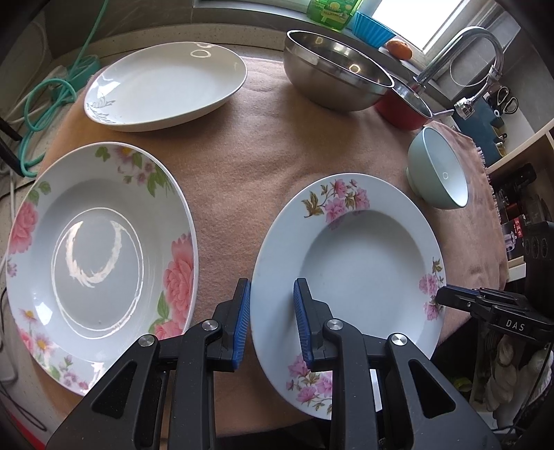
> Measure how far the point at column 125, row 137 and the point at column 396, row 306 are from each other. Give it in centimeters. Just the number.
29.7
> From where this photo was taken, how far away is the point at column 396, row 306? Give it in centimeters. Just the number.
16.4
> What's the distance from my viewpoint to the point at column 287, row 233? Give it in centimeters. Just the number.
13.4
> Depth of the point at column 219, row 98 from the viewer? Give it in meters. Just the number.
0.187
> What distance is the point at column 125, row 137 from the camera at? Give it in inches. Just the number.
5.9
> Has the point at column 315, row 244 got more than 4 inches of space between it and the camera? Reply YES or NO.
YES
